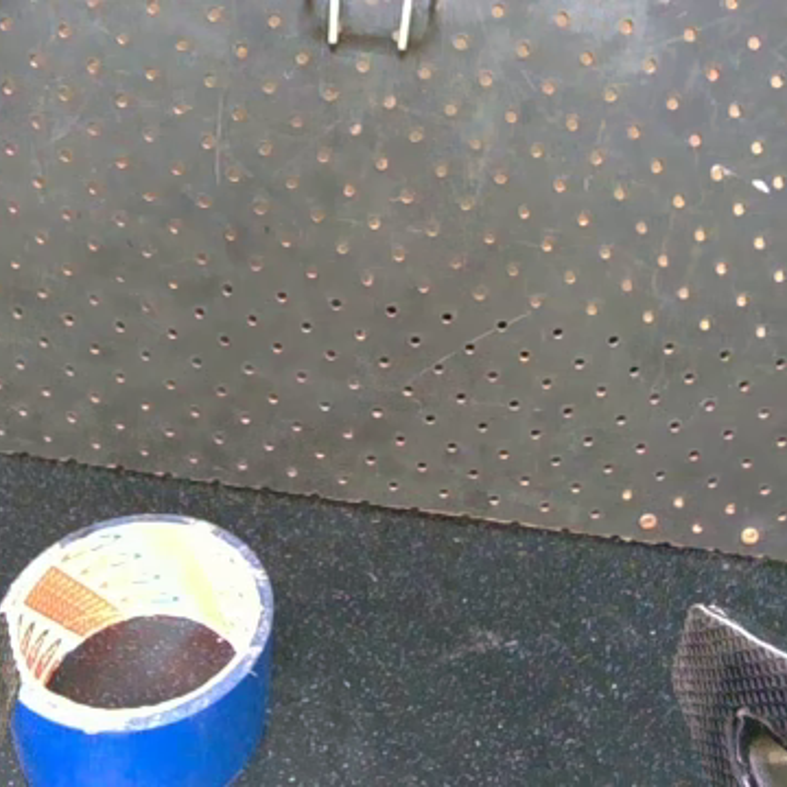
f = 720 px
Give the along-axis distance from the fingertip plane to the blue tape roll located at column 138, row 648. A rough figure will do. About 132 mm, forward only.
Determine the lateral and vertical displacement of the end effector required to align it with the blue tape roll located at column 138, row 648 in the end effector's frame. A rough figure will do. Shift 88 mm left and 152 mm down.
